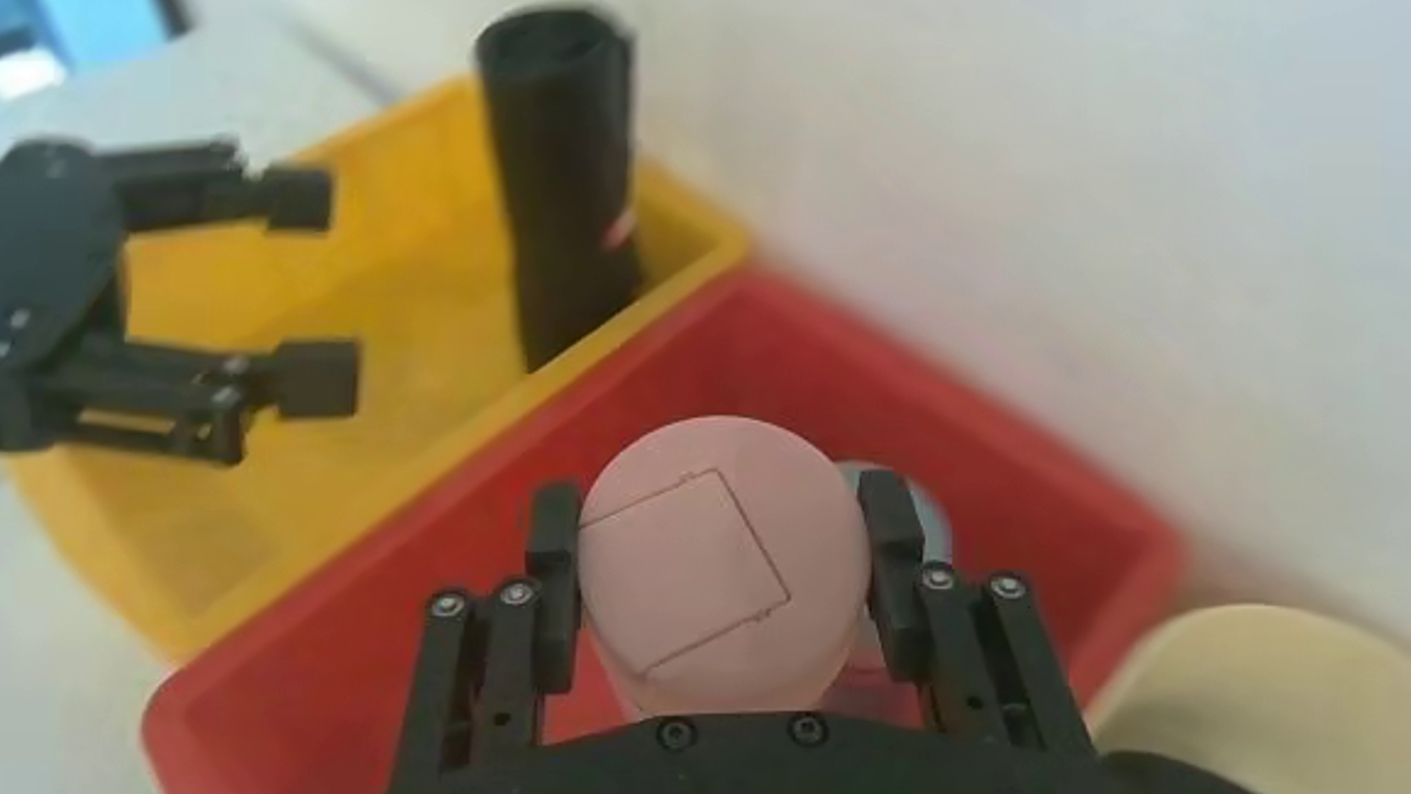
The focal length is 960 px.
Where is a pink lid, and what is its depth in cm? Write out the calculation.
Position in the image: (723, 548)
Edge pixels: (582, 569), (867, 558)
Span in the image = √((867 − 582)² + (569 − 558)²) = 285 px
Real span ≈ 4.5 cm
Depth = focal length × real span / span in the image = 960 × 4.5 / 285 = 15.2 cm
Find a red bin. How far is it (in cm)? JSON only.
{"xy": [269, 736], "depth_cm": 27.1}
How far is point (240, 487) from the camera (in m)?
0.372
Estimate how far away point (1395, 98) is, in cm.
20.2
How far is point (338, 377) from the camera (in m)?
0.217
